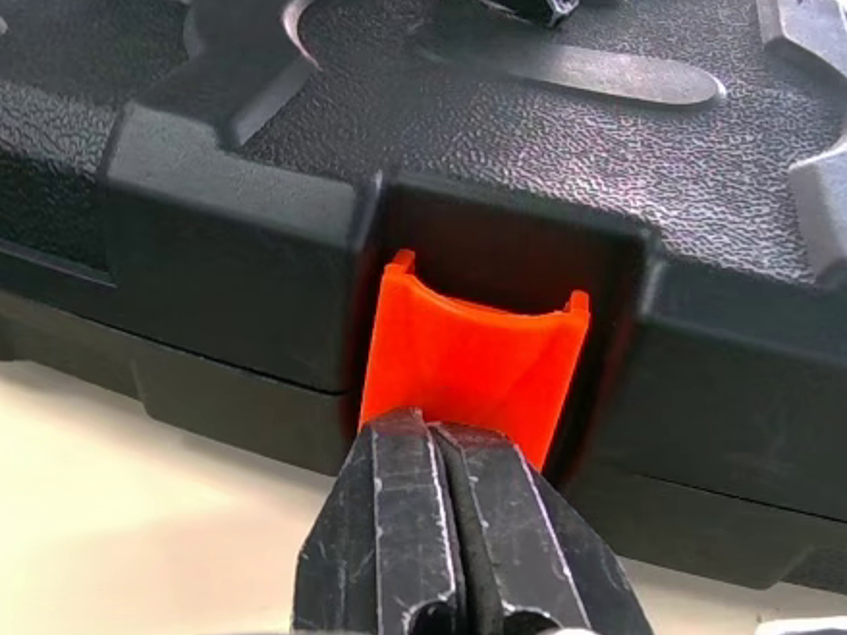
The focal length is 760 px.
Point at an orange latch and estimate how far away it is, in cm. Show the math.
Pixel: (471, 363)
Opposite edges: (373, 336), (570, 382)
Size in the image = sqrt((570 - 373)^2 + (382 - 336)^2) = 202 px
Real size: about 2.8 cm
Distance = focal length * real size / size in the image = 760 * 2.8 / 202 = 10.5 cm
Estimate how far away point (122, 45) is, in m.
0.128
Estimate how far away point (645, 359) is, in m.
0.099
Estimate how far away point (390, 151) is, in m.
0.109
